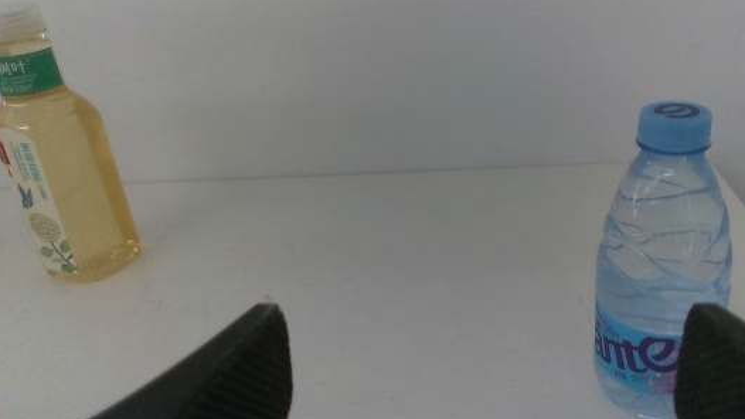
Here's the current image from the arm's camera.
How far is the yellow bottle near (54,155) from where the picture was taken? In centimeters, please. Round it. Return JSON. -> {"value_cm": 45}
For alignment with the yellow bottle near (54,155), what lateral step should the arm take? In centimeters, please. Round it. Return JSON. Count right as positive. -> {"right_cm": -29}
